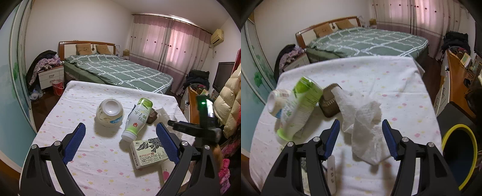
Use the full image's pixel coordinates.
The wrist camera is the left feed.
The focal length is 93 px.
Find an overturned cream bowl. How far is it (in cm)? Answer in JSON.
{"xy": [110, 113], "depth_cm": 25.2}
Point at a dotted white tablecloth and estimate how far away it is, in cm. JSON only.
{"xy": [84, 105], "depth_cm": 34.5}
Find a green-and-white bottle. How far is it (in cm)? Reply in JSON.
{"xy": [138, 119], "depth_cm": 25.2}
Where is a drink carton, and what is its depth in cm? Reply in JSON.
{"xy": [149, 153], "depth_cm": 18.8}
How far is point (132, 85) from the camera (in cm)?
102.4
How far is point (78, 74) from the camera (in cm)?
134.2
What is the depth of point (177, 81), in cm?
248.6
